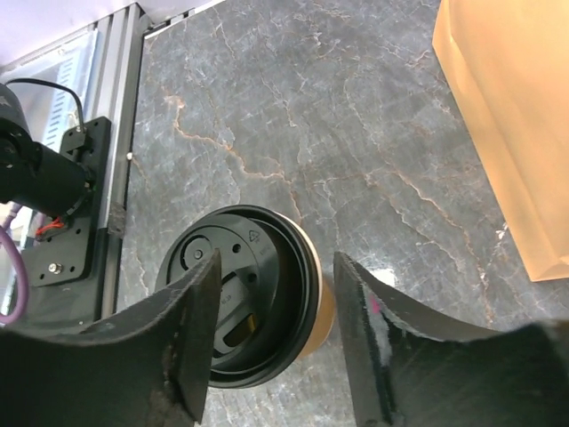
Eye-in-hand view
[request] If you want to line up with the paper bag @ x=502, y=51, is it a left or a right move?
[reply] right
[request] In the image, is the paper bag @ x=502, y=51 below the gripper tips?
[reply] no
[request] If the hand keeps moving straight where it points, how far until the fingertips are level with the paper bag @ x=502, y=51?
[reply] around 75mm
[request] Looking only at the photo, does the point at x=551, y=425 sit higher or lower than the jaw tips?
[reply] lower
